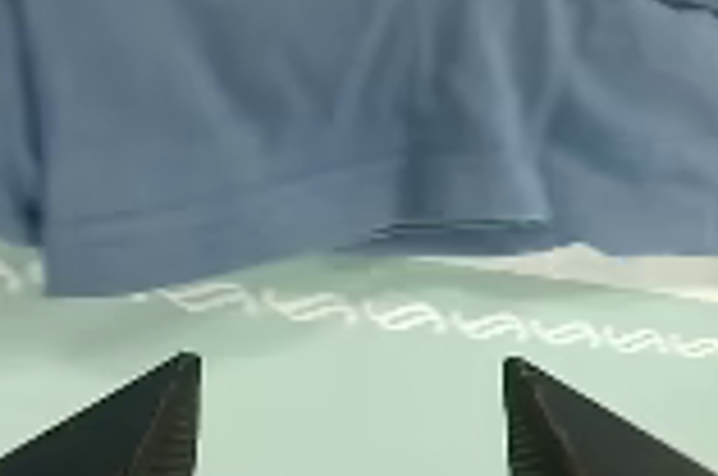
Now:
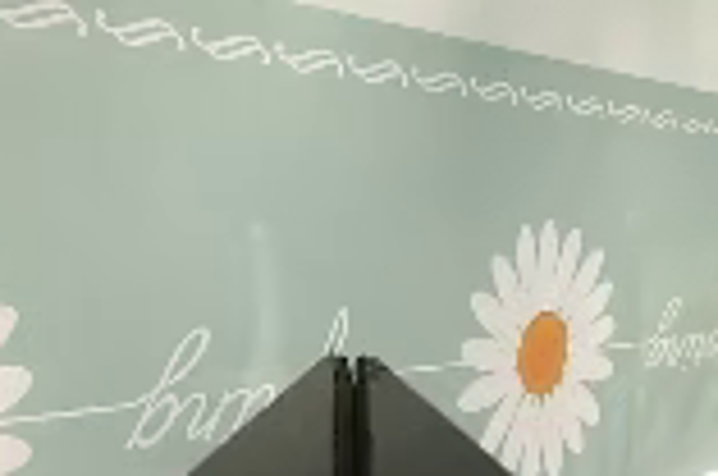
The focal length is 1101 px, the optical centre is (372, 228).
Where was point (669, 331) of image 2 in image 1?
out of view
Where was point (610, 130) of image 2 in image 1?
out of view
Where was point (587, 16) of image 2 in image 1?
out of view
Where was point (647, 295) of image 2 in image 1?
out of view
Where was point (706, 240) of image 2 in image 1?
out of view
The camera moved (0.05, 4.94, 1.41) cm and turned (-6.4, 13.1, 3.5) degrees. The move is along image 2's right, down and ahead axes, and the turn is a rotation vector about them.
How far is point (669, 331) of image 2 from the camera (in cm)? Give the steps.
Match in image 1: out of view, so can't triangulate
Depth by eye ≈ 57.4 cm
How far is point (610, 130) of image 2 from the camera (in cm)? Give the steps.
Match in image 1: out of view, so can't triangulate
Depth by eye ≈ 51.7 cm
